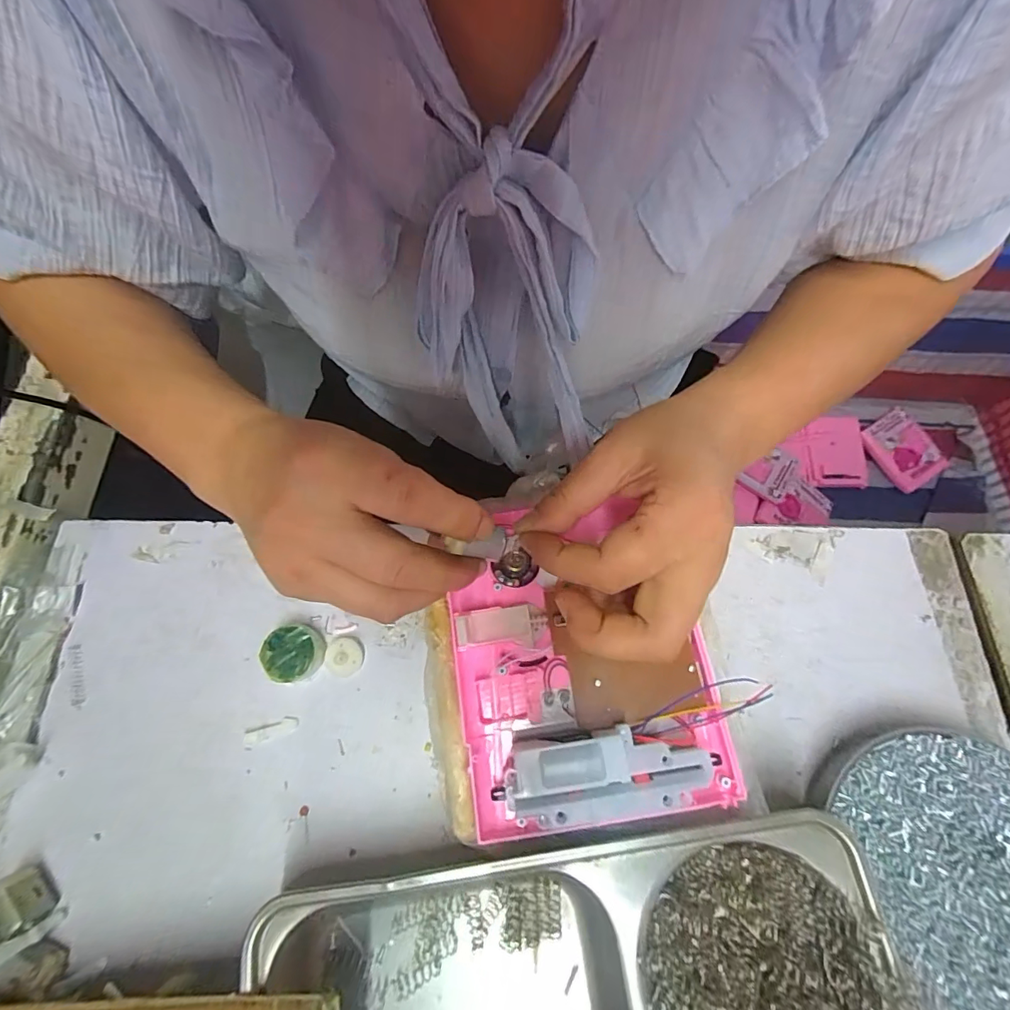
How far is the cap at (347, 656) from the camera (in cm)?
28.8
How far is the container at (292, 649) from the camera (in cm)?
28.5
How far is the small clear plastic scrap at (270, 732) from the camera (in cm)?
27.6
